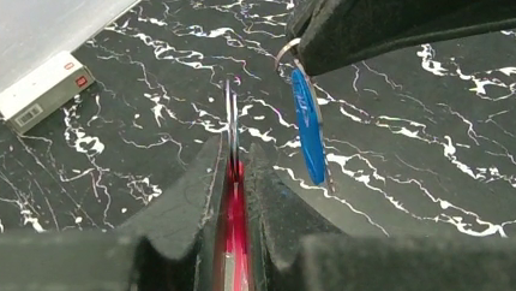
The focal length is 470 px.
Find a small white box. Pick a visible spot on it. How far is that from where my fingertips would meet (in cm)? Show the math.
Where the fingertips would meet: pixel (236, 152), depth ≈ 14.9 cm
Small white box: pixel (36, 95), depth ≈ 57.5 cm
Forward = object depth − fingertip depth = 57.5 − 14.9 = 42.6 cm
Right of the fingertips ≈ -25.0 cm
Down from the fingertips ≈ -1.5 cm
Total distance = √(forward² + right² + down²) = √(42.6² + (-25.0)² + (-1.5)²) = 49.4 cm
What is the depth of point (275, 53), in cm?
56.8
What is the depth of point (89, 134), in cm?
55.1
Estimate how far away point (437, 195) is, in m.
0.393
